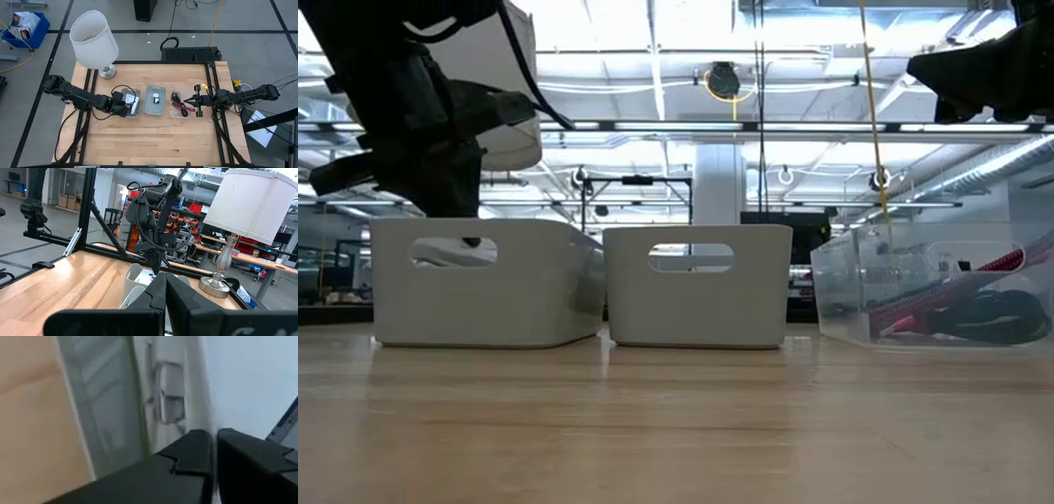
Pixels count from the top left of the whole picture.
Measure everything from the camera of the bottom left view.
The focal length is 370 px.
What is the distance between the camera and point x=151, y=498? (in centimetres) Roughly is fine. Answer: 5
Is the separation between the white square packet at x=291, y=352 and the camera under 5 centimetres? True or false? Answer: False.
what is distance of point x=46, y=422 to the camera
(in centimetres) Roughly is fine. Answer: 18
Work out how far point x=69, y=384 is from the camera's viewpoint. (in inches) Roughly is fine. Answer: 7
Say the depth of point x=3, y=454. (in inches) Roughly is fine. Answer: 7
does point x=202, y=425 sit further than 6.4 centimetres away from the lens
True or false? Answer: True.
